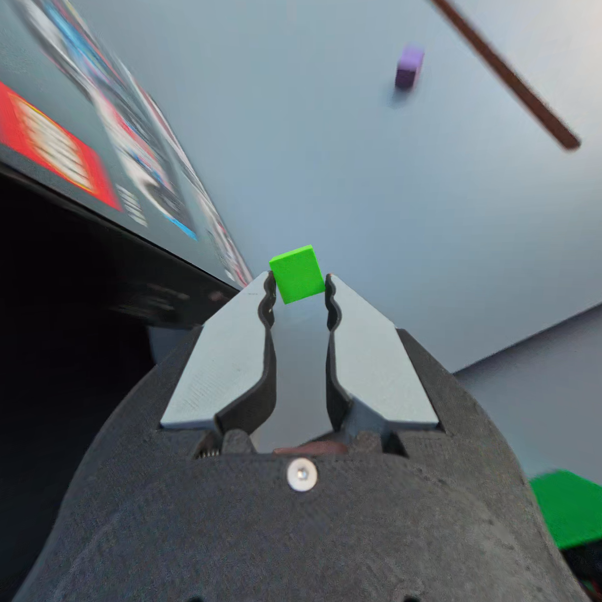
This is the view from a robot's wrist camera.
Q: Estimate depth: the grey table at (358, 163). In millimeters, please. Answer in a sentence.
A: The z-distance from the camera to the grey table at (358, 163) is 333 mm.
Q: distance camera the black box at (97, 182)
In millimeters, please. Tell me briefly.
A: The depth of the black box at (97, 182) is 114 mm.
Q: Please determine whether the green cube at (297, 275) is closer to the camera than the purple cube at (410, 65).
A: yes
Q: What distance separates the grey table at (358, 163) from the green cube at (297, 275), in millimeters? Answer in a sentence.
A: As the crow flies, the grey table at (358, 163) to the green cube at (297, 275) is 266 mm.
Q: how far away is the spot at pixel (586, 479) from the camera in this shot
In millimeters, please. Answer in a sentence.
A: The camera is separated from the spot at pixel (586, 479) by 257 mm.
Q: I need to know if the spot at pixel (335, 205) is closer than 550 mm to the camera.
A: yes
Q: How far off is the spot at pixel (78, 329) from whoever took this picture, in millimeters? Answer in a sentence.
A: Along the camera's viewing axis, the spot at pixel (78, 329) is 292 mm out.
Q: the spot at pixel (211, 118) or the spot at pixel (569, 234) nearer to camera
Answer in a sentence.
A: Of the two, the spot at pixel (211, 118) and the spot at pixel (569, 234), the one nearest the camera is the spot at pixel (569, 234).
